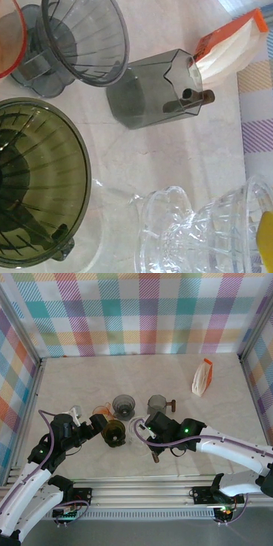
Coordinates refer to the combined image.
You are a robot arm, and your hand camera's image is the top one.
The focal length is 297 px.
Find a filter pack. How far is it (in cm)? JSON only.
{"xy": [230, 53], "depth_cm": 55.1}
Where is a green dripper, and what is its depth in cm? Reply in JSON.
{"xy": [16, 178], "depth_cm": 24.4}
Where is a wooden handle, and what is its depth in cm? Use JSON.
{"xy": [207, 96], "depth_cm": 41.0}
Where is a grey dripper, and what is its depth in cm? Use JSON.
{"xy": [81, 28], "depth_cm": 30.4}
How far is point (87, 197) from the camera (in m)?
0.223
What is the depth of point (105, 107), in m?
0.381
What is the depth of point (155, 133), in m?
0.462
